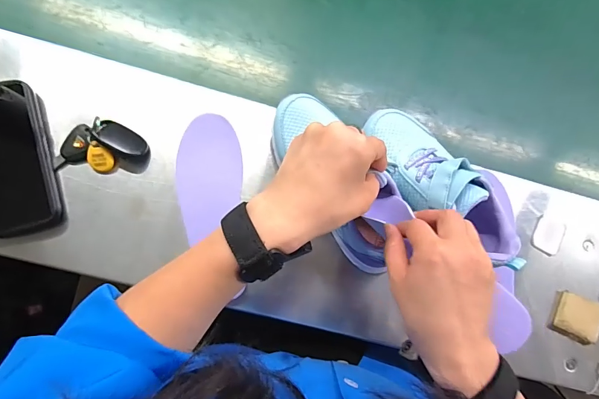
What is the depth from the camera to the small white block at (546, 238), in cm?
46.2
